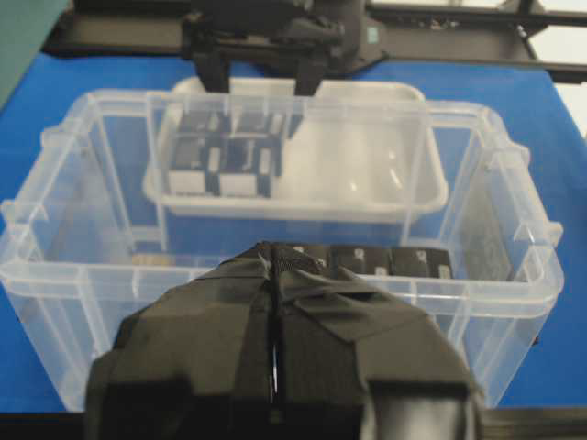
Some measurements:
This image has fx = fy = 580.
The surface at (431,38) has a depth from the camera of 92 centimetres.
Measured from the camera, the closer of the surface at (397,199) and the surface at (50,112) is the surface at (397,199).
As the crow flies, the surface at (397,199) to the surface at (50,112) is 46 centimetres.
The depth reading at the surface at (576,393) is 45 centimetres.
